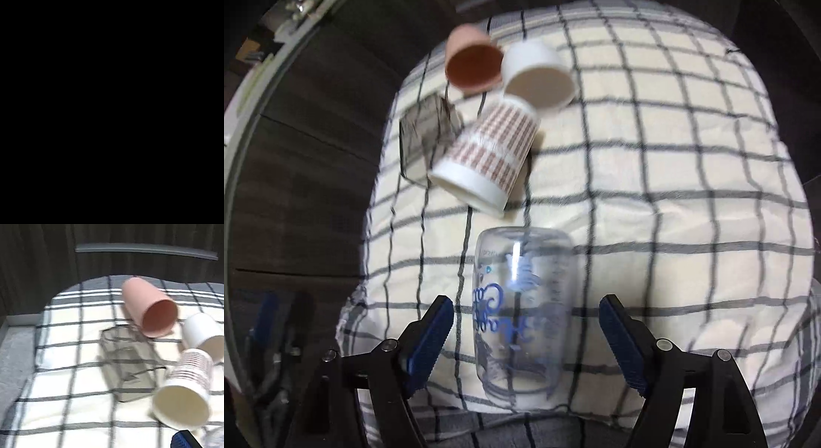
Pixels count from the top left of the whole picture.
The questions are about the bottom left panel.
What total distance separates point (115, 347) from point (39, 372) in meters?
0.12

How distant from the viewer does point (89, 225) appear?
2.646ft

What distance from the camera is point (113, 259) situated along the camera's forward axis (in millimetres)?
907

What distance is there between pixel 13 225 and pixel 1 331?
51.5cm

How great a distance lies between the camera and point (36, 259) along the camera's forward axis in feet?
2.93

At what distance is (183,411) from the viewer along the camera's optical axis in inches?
9.79

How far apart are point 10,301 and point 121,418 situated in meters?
0.95

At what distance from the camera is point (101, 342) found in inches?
12.25

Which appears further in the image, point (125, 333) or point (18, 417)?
point (125, 333)

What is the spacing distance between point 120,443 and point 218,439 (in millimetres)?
115

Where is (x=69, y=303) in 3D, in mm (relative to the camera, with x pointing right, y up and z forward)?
(-86, 68, 463)

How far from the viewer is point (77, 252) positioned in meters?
0.88

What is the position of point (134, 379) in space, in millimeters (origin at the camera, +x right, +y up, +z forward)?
(33, -61, 322)

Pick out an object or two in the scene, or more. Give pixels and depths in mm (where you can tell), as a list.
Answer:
- clear square glass (127,364)
- pink cup (149,308)
- patterned paper cup (185,386): 231 mm
- white cup (206,336): 305 mm

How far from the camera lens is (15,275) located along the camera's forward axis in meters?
0.94

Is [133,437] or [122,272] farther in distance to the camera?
[122,272]

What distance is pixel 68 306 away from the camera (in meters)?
0.46
